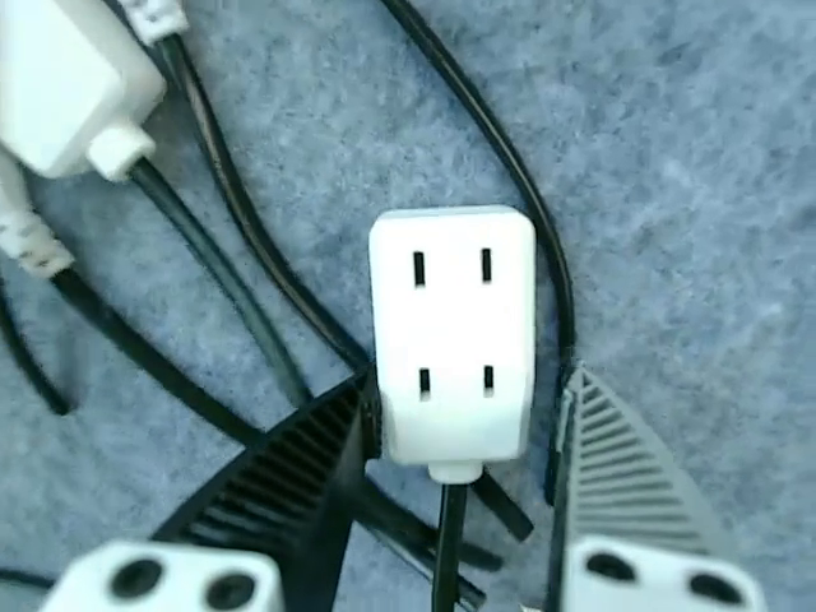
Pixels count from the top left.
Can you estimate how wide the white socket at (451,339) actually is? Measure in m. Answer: 0.031 meters wide.
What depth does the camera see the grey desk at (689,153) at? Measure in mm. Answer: Its depth is about 109 millimeters.
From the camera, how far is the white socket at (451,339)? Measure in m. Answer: Roughly 0.110 meters from the viewpoint.
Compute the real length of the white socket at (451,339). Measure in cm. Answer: Estimated 5.8 centimeters.
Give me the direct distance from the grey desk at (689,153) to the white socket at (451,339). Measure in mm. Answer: Estimated: 57 millimeters.
